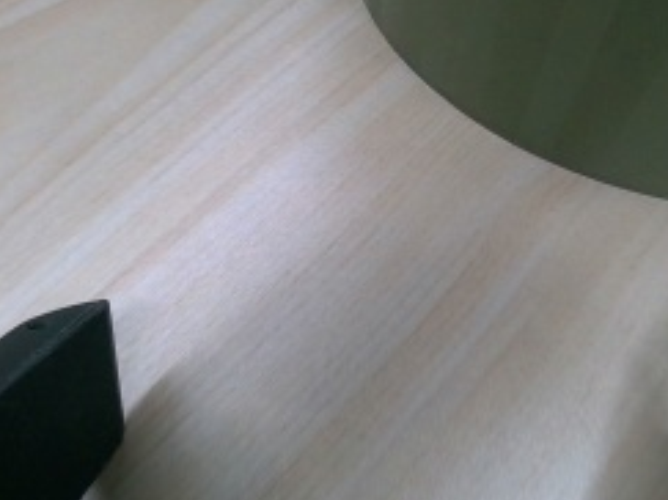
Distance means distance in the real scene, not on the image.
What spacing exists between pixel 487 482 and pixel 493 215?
5.1 cm

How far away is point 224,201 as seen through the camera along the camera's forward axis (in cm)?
12.0

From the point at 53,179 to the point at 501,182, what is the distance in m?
0.09

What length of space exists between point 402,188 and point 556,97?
33 mm

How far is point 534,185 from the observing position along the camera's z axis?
121mm

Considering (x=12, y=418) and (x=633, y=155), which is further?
(x=633, y=155)

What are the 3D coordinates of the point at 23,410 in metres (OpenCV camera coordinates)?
(-0.033, 0.017, 0.063)

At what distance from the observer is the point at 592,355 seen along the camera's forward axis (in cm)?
10.3

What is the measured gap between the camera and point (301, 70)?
0.14m

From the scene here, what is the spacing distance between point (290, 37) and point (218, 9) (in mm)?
20

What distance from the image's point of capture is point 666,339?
0.343 feet

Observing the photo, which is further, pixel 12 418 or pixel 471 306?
pixel 471 306

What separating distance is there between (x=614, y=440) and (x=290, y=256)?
6.5 centimetres

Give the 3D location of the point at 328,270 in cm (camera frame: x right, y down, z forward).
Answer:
(-0.1, 0.4, 11.2)

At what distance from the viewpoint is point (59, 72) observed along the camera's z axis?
138 mm

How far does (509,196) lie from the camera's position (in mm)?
120

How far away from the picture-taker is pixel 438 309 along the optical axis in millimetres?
108

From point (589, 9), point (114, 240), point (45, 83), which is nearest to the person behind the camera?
point (589, 9)

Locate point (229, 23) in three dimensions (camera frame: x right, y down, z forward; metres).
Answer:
(-0.025, -0.054, 0.145)

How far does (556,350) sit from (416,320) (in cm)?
2.5

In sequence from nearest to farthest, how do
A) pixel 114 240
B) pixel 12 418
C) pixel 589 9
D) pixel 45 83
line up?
pixel 12 418 → pixel 589 9 → pixel 114 240 → pixel 45 83

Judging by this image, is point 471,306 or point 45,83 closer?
point 471,306

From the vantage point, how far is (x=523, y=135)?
12.3 centimetres
